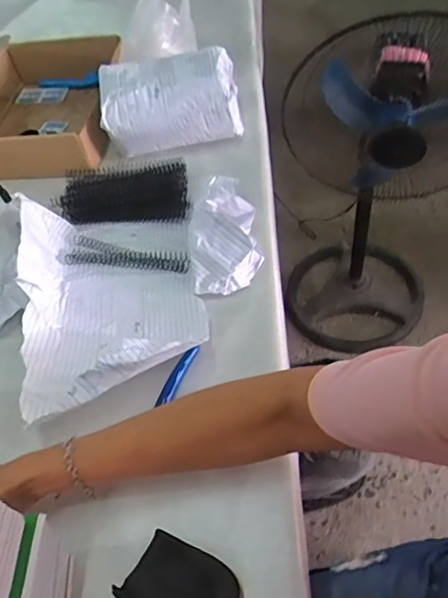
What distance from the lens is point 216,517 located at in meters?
0.449

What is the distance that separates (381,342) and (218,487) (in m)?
0.962

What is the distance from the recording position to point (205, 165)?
739mm

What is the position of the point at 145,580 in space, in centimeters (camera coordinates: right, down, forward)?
(-6.1, 22.0, 40.5)

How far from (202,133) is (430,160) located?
0.404 metres

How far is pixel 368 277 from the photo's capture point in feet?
4.440

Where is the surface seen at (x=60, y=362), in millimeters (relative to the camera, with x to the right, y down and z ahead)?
(-171, 66, 549)

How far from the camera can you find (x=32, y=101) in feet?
2.912

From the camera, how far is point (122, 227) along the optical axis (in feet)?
2.199

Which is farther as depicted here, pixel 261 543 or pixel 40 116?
pixel 40 116

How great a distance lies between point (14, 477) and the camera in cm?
41.4

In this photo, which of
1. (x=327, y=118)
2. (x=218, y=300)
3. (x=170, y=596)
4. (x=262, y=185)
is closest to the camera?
(x=170, y=596)

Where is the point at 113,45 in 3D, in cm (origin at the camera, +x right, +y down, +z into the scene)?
(-17.8, -40.9, 85.0)

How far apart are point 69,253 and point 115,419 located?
0.762ft

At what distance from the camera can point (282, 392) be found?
39.5cm

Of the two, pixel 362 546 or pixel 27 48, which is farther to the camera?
pixel 362 546

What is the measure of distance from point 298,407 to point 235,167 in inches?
17.67

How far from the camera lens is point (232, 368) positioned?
54.1cm

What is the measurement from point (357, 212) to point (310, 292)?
298 millimetres

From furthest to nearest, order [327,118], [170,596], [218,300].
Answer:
[327,118] → [218,300] → [170,596]

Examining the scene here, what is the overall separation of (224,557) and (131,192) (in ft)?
1.480

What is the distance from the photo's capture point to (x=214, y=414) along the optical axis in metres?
0.403
